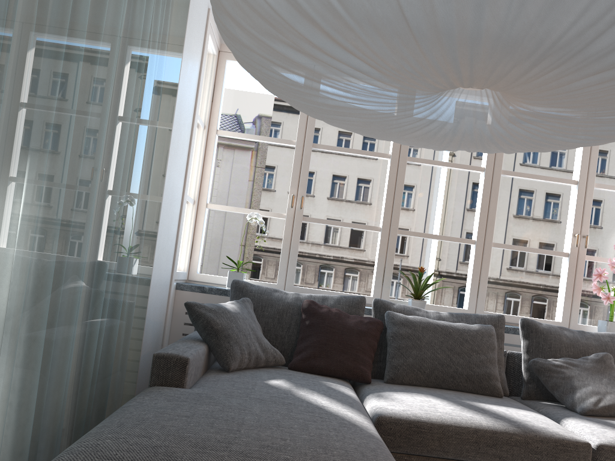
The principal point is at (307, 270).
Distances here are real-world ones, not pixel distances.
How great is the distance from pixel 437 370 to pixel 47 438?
76.4 inches

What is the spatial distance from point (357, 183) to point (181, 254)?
43.6 meters

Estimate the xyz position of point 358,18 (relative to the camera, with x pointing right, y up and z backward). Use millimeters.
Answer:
(105, 518, -1091)

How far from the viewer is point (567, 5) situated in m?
0.95

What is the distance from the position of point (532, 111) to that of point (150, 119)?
5.48 ft

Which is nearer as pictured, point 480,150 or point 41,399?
point 41,399

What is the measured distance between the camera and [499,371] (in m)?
3.09

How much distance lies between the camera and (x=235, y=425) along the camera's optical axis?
5.56 feet

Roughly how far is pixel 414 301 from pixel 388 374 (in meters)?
0.82

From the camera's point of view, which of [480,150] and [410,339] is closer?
[480,150]

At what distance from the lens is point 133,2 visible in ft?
6.59

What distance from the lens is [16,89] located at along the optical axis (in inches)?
51.4

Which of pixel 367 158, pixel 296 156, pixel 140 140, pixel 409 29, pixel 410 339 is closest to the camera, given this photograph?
pixel 409 29

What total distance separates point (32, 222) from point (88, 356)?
2.41 feet

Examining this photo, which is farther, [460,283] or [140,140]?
[460,283]

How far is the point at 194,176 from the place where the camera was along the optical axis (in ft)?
56.4

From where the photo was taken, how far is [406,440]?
2246 mm

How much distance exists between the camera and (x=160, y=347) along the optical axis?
3.23m

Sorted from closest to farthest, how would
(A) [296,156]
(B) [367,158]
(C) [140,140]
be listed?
(C) [140,140], (A) [296,156], (B) [367,158]

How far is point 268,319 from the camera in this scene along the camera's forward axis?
305cm

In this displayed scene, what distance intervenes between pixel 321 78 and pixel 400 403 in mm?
1585

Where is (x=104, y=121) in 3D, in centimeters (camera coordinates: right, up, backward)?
(-72, 53, -188)

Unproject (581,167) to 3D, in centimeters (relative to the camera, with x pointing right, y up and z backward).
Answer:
(198, 75, -385)
